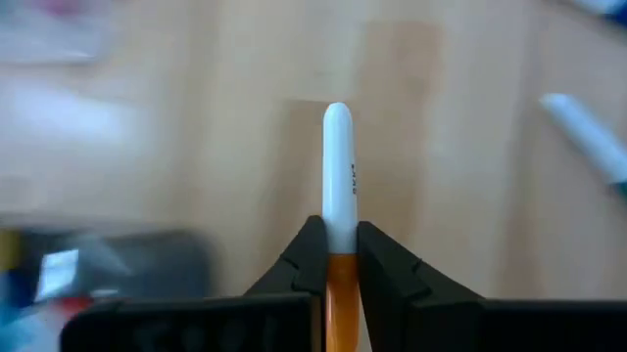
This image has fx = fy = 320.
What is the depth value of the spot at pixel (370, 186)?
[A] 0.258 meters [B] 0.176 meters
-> [B]
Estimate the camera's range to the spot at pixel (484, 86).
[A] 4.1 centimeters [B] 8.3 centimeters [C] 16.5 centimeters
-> [C]
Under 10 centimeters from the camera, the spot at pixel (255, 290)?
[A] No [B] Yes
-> [B]
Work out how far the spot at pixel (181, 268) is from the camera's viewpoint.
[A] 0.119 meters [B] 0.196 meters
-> [B]
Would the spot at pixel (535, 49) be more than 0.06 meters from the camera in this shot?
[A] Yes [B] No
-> [A]
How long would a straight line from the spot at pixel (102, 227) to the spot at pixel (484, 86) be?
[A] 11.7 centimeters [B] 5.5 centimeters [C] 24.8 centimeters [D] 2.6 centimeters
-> [C]
